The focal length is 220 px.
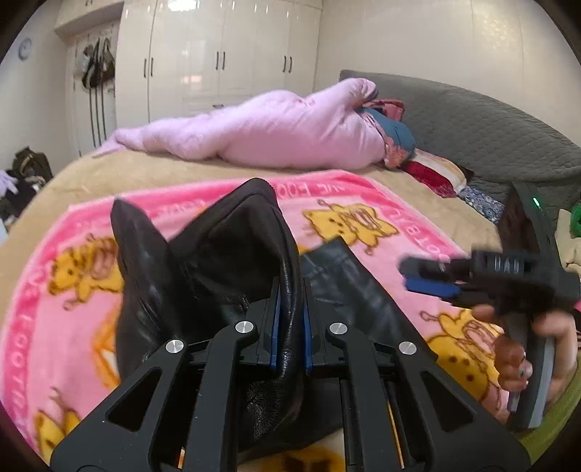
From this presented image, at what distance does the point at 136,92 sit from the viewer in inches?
62.51

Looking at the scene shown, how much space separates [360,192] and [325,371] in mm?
647

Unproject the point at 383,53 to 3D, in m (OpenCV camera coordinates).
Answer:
(0.827, -1.582, 1.389)

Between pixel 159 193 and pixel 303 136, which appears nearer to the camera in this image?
pixel 159 193

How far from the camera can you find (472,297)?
0.165m

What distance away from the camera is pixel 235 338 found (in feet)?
0.225

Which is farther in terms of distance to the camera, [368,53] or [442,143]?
[368,53]

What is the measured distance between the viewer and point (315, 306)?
0.294 ft

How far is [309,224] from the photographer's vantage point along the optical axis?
1.630 ft

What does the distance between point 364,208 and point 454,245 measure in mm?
273

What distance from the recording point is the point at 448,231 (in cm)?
55.5

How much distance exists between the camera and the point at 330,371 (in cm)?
6.2

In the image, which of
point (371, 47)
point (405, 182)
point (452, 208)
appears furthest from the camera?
point (371, 47)

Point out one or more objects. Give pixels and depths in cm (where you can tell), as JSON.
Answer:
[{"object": "single bed", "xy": [153, 174], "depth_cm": 71.2}, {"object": "grey padded headboard", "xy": [490, 134]}]

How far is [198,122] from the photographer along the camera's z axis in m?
0.838

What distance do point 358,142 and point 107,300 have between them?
932mm

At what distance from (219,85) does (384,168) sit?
6.709ft

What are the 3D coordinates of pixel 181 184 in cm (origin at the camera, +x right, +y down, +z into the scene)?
(-35.1, -15.1, 65.3)
